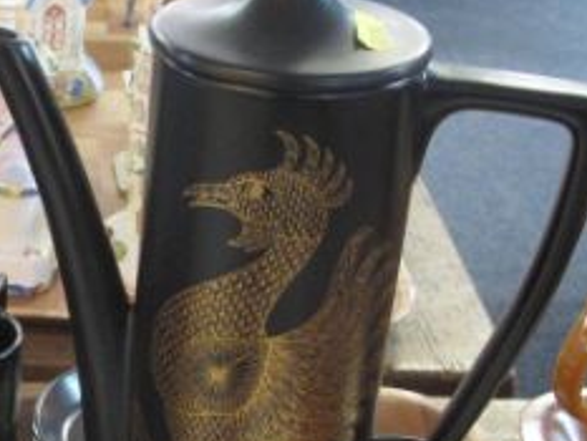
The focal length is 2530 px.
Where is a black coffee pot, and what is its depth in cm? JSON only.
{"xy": [263, 336], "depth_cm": 89.0}
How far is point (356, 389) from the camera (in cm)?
91.3
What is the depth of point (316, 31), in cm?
85.8
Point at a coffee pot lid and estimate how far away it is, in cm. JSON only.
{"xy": [290, 23], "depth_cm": 85.8}
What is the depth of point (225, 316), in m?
0.889
